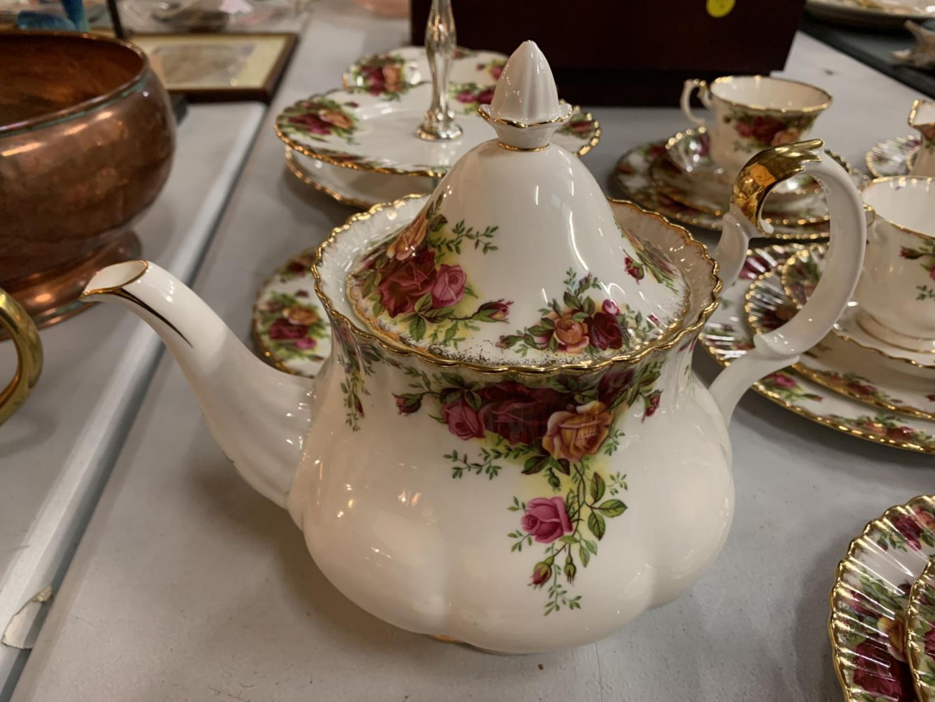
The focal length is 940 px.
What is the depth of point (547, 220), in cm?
32.0
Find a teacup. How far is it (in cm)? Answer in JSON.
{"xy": [754, 115], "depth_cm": 60.6}
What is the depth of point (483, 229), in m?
0.32
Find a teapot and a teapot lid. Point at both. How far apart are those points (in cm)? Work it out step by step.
Teapot: pixel (506, 385), depth ≈ 30.3 cm
Teapot lid: pixel (520, 252), depth ≈ 31.9 cm
Difference across the image ≈ 4.5 cm
Depth difference = 31.9 − 30.3 = 1.6 cm
Distance = √(difference across the image² + depth difference²) = √(4.5² + 1.6²) = 4.8 cm
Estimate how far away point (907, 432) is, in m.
0.43
